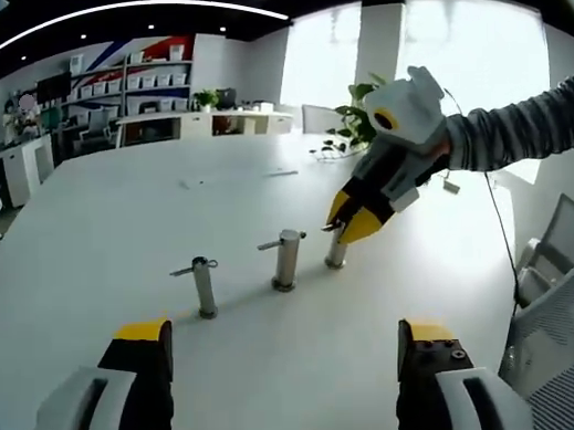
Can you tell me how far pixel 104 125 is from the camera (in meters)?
3.308

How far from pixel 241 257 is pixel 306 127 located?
155.6cm

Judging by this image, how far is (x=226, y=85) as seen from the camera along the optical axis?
476.3 cm

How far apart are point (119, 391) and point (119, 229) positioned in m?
0.321

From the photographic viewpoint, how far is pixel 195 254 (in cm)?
26.9

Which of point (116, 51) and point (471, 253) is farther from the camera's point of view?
point (116, 51)

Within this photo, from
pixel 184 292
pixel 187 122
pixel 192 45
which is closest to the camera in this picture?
pixel 184 292

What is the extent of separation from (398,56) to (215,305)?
9.978 ft

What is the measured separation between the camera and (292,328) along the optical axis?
0.194 m

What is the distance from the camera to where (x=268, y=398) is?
5.17 inches

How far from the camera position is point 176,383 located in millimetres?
128

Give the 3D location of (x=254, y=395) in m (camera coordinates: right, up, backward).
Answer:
(-0.022, -0.131, -0.133)

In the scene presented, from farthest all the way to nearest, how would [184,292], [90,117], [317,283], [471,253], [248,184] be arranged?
[90,117] → [248,184] → [471,253] → [317,283] → [184,292]

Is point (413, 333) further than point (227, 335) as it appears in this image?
No

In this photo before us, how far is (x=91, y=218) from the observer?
11.92 inches

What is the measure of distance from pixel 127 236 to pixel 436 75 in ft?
9.632

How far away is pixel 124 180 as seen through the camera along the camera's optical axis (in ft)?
1.517

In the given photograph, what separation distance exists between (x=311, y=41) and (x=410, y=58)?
2.012 meters

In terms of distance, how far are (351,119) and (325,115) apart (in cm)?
103.3

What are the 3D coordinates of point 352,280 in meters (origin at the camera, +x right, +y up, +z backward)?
(0.077, -0.076, -0.262)

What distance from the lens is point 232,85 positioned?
191.65 inches

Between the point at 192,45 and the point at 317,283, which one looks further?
the point at 192,45

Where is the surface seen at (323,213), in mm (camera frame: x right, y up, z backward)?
(64, 2, -410)
